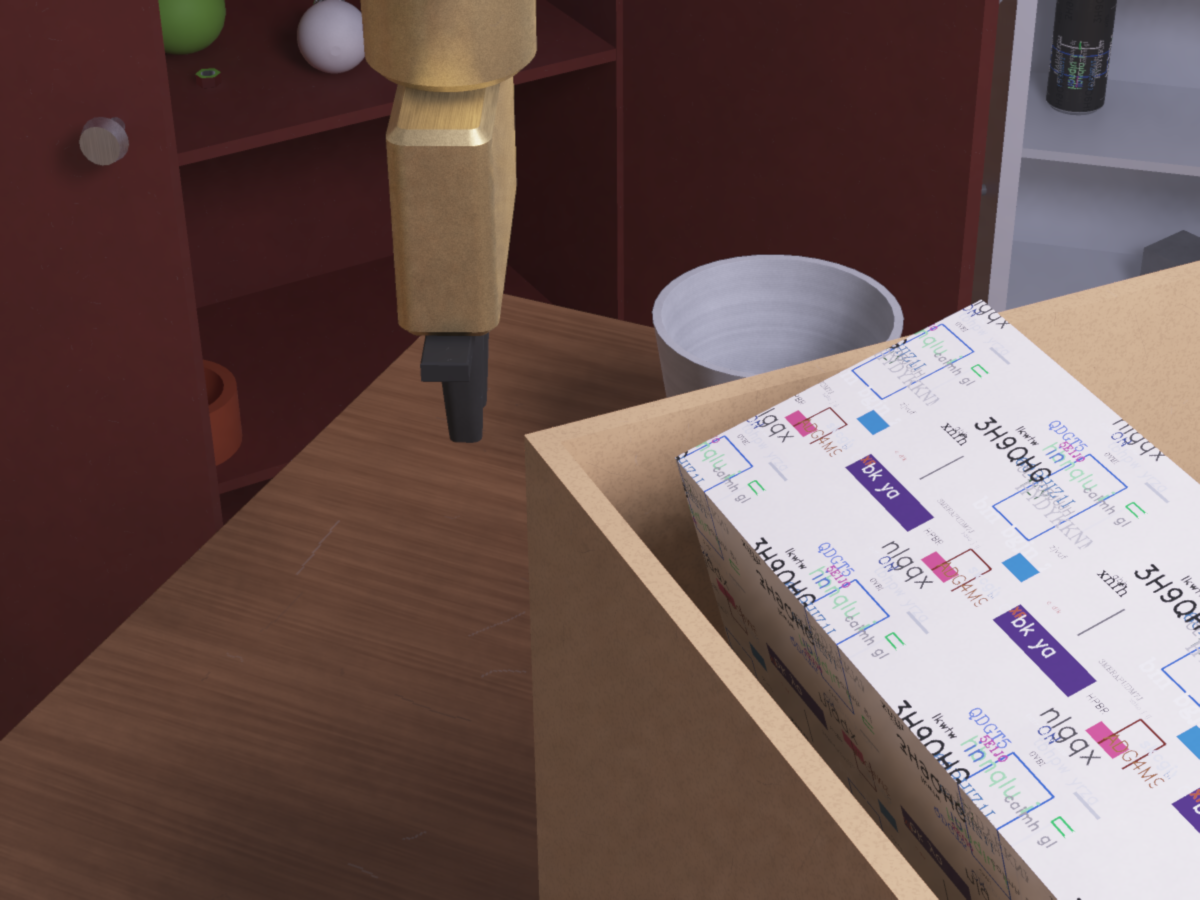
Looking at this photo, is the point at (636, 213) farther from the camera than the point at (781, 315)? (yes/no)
yes
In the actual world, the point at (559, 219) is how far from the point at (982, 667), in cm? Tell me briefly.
Estimated: 153.7 centimeters.
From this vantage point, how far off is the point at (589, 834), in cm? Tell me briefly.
Close to 49.3 centimeters.
